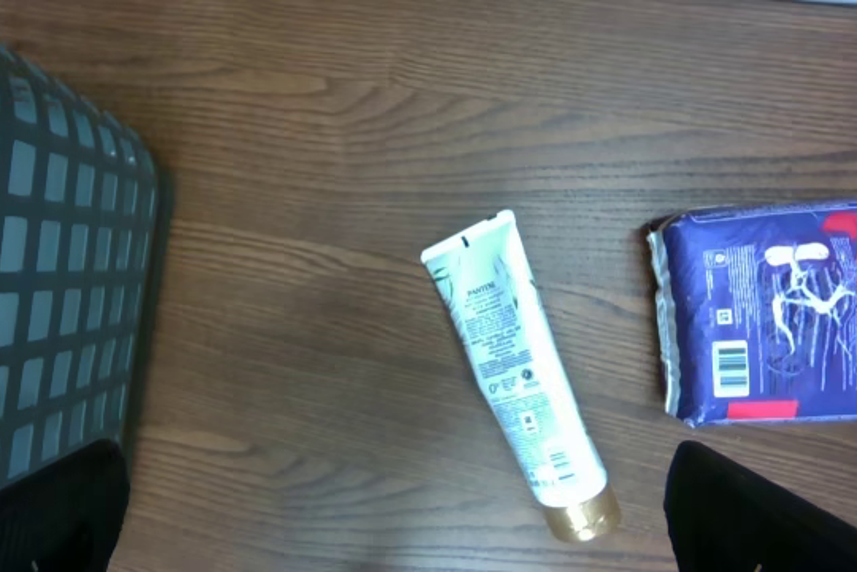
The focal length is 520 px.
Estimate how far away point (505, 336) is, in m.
0.34
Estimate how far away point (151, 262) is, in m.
0.40
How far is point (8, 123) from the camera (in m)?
0.23
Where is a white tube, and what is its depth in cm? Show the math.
Pixel: (475, 262)
Edges: (464, 230), (600, 533)
Span in pixels = √((600 - 464)² + (533 - 230)²) = 332 px
True span ≈ 21.4 cm
Distance = focal length · true span / span in pixels = 520 · 21.4 / 332 = 33.5 cm
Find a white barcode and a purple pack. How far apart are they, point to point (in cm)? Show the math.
White barcode: pixel (729, 350), depth ≈ 29.8 cm
Purple pack: pixel (775, 272), depth ≈ 29.1 cm
Offset in the image plane ≈ 5.0 cm
Depth offset = 29.8 - 29.1 = 0.7 cm
Total distance = √(offset in the image plane² + depth offset²) = √(5.0² + 0.7²) = 5.0 cm
